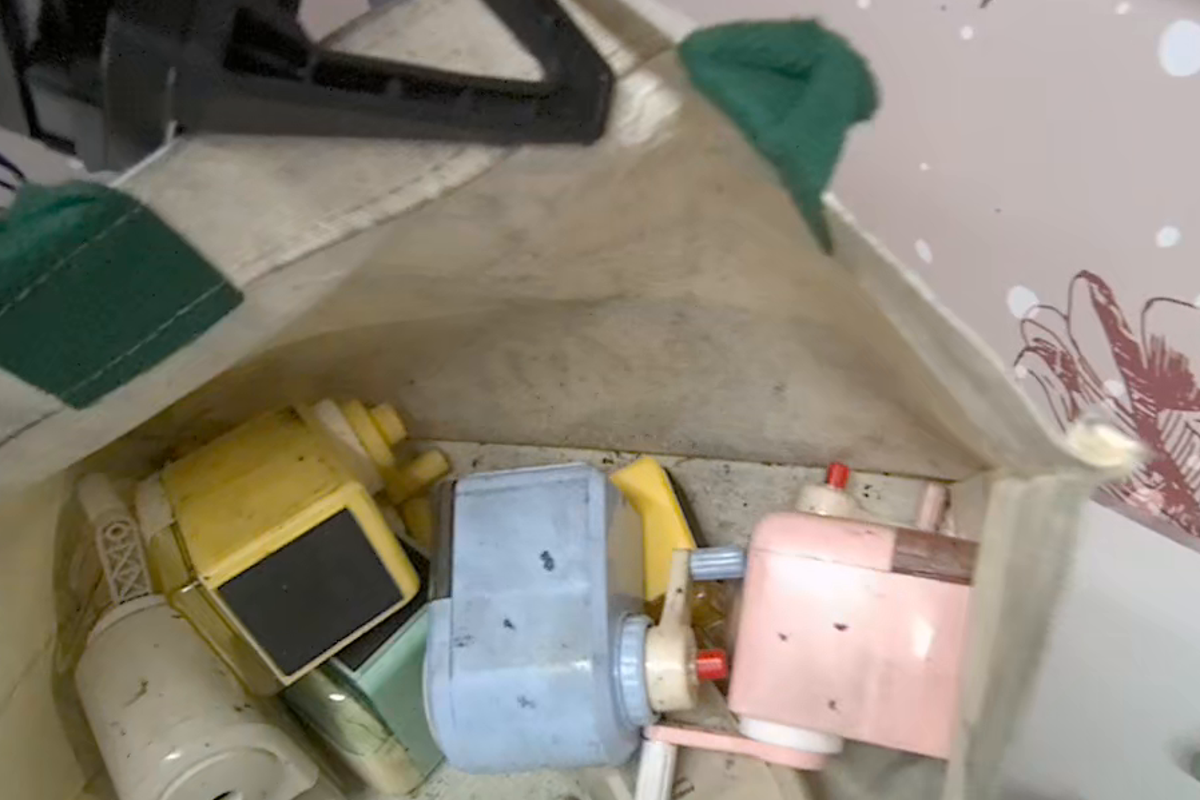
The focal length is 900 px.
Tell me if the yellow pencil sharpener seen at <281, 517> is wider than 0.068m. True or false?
True

